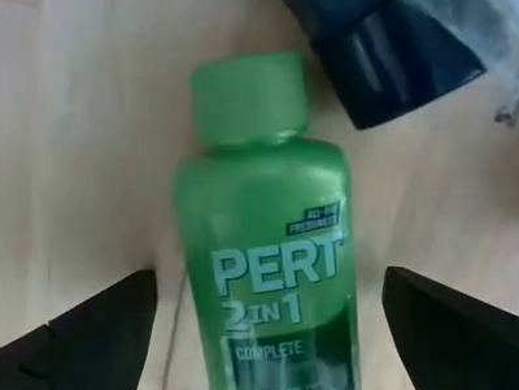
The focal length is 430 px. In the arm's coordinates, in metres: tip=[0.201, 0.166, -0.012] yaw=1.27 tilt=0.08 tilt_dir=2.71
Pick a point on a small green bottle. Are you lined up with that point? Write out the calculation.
Small green bottle: pixel (266, 274)
Going straight down, the gripper lands at: (279, 292)
Offset right in the picture ≈ -0.006 m
Offset up in the picture ≈ 0.017 m
Picture right, in the arm's axes = (cos(yaw), sin(yaw)) = (cos(1.27), sin(1.27)) = (0.296, 0.955)
Picture up, in the arm's axes = (-sin(yaw), cos(yaw)) = (-0.955, 0.296)
Move = offset right × picture right + offset up × picture up = -0.006 × (0.296, 0.955) + 0.017 × (-0.955, 0.296) = (-0.018, -0.001) m
Target = tip + move = (0.201, 0.166) + (-0.018, -0.001) = (0.183, 0.165) m
Distance to move = √((-0.018)² + (-0.001)²) = 0.018 m
Lined up (within 0.02 m)? 0.018 < 0.02, so yes
